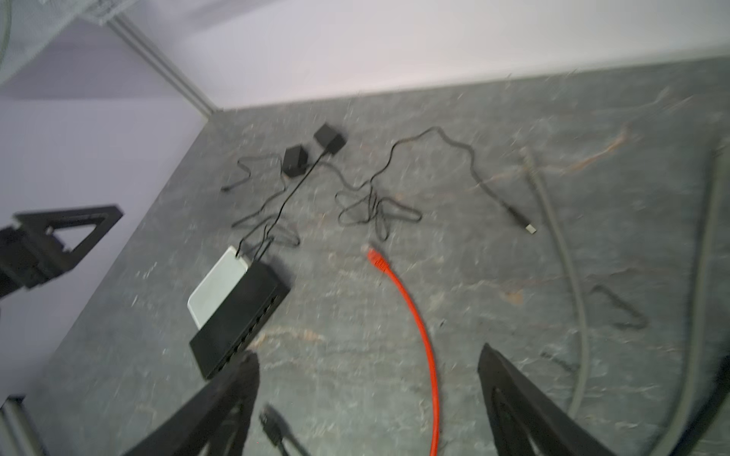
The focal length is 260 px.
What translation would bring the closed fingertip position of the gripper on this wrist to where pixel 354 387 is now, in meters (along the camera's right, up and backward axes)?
(-0.014, -0.121, -0.184)

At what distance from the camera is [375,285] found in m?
0.320

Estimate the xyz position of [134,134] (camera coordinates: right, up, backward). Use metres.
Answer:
(-0.578, 0.195, -0.631)

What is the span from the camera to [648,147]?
273mm

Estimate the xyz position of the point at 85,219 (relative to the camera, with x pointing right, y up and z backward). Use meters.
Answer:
(-0.325, 0.000, -0.294)

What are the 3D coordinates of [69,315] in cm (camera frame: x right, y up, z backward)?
(-64.9, -19.7, -55.5)

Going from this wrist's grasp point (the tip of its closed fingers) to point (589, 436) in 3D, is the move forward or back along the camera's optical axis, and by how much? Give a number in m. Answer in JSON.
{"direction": "back", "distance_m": 0.036}

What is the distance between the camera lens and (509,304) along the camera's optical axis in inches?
10.17

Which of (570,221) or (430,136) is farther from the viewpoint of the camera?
(430,136)

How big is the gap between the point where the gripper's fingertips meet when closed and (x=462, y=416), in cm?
20.2

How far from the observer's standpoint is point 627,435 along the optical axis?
0.192 metres

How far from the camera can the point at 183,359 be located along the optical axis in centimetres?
38.6

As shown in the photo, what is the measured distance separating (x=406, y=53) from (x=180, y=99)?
0.650 metres

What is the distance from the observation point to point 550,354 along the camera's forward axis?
9.02 inches

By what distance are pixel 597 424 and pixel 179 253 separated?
63.7cm

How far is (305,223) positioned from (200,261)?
22.5 centimetres

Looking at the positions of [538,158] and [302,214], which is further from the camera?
[302,214]

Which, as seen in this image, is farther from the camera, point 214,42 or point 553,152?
point 214,42

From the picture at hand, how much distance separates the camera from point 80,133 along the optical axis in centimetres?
55.5

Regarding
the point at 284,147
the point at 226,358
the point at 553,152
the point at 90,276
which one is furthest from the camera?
the point at 90,276

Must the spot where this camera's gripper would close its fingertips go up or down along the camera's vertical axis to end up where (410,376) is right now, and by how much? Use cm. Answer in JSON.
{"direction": "down", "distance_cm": 10.1}

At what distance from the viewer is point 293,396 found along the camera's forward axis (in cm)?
29.9

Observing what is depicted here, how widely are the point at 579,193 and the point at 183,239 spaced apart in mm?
654

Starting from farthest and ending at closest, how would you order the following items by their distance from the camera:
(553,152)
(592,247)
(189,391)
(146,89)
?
1. (146,89)
2. (189,391)
3. (553,152)
4. (592,247)

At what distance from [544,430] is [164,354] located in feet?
1.717

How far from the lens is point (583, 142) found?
30.1 centimetres

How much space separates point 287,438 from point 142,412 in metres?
0.257
